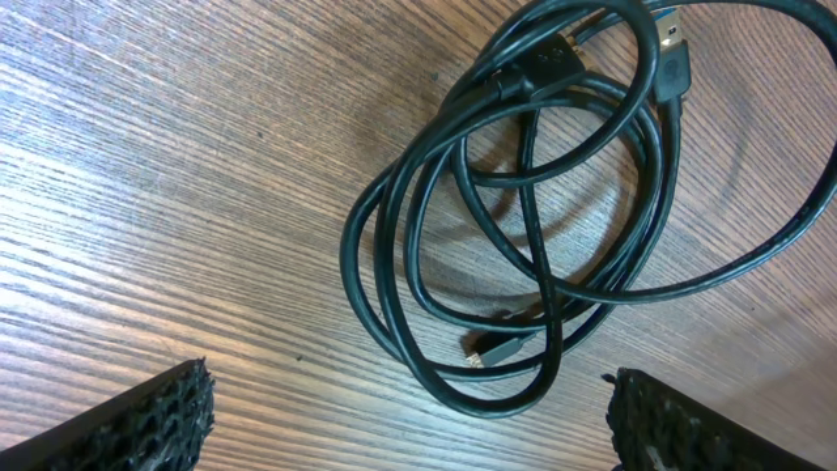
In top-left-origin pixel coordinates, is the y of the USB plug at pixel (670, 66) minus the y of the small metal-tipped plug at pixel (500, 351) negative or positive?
Negative.
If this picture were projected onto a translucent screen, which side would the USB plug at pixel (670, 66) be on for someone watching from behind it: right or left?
Left.
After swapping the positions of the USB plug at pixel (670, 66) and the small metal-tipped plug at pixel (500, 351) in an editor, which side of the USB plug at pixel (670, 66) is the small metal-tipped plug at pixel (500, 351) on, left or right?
Right.
